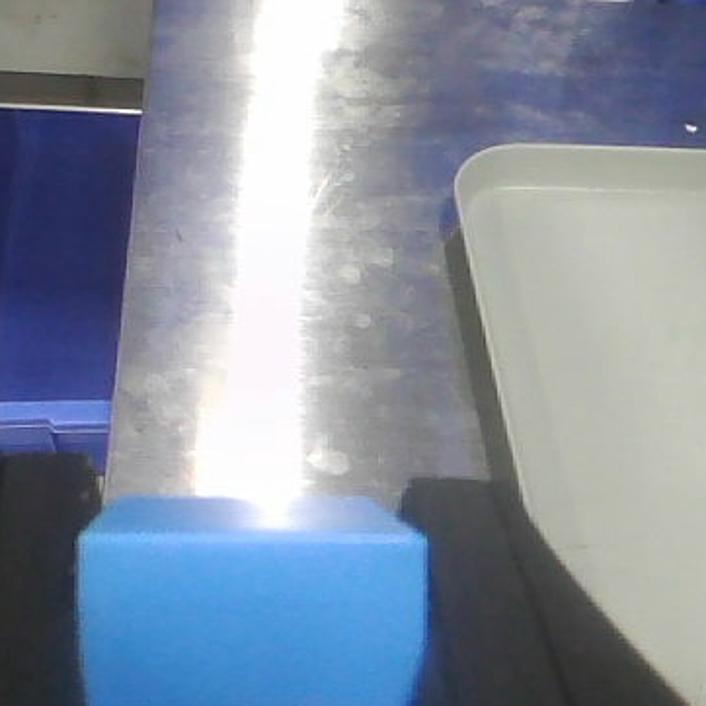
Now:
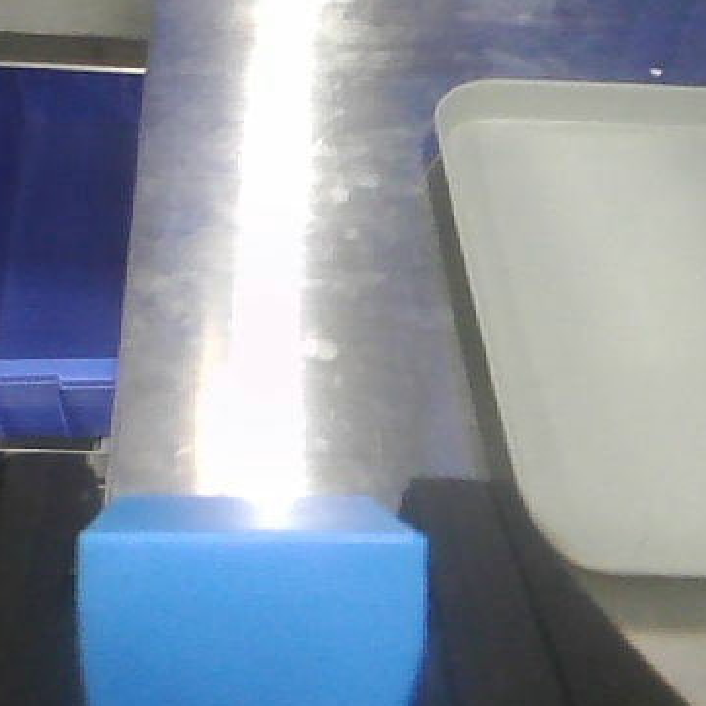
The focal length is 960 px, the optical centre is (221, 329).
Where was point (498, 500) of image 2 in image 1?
on the gripper
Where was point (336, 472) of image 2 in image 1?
hidden
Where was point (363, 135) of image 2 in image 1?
[375, 204]
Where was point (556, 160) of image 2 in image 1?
[586, 233]
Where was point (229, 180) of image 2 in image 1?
[229, 256]
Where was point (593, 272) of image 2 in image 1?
[632, 365]
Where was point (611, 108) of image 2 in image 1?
[645, 173]
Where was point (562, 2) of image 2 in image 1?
[587, 49]
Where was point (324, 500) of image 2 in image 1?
moved
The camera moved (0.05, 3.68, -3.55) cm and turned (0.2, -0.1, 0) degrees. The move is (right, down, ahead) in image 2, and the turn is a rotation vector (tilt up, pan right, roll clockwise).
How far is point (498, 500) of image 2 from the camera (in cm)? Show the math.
Match in image 1: it moves with the camera, so can't triangulate
Depth by eye ≈ 11.1 cm
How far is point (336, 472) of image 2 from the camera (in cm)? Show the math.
Match in image 1: hidden, so can't triangulate
Depth by eye ≈ 32.7 cm
